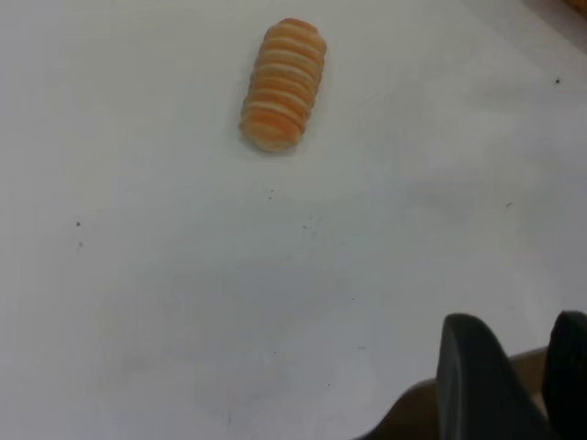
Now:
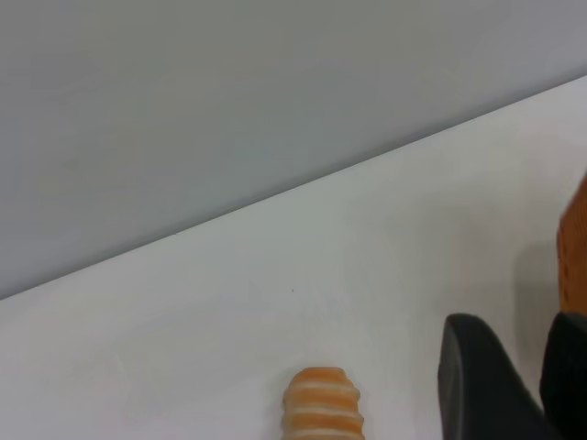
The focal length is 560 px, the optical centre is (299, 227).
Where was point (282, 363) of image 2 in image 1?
[267, 26]
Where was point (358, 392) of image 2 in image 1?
[324, 43]
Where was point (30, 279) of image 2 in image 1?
out of view
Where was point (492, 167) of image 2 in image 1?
out of view
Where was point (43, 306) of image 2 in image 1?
out of view
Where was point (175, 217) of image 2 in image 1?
out of view
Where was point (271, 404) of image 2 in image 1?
[253, 51]
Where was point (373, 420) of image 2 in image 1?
[333, 71]
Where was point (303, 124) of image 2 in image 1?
out of view
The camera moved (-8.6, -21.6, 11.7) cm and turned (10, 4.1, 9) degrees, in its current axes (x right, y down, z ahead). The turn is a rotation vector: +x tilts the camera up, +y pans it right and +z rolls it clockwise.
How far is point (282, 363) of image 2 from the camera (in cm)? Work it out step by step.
In image 1: (267, 26)
Lens distortion: small
With the camera's turn undone = (267, 26) rotated by (-10, -4.1, -9) degrees = (206, 139)
Parallax in y = 139 - 363 = -224 px
Pixels from centre = 139 - 227 = -88 px
Depth = (focal length * move down - pixels from centre * move ahead) / parallax = (560 * (-21.6) - (-88) * 11.7) / (-224) = (-12096 - (-1029.6)) / (-224) = -11066.4 / (-224) = 49.4 cm
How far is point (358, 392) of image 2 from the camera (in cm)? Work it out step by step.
In image 1: (324, 43)
Lens distortion: small
With the camera's turn undone = (324, 43) rotated by (-10, -4.1, -9) degrees = (263, 147)
Parallax in y = 147 - 392 = -245 px
Pixels from centre = 147 - 227 = -80 px
Depth = (focal length * move down - pixels from centre * move ahead) / parallax = (560 * (-21.6) - (-80) * 11.7) / (-245) = (-12096 - (-936)) / (-245) = -11160 / (-245) = 45.6 cm
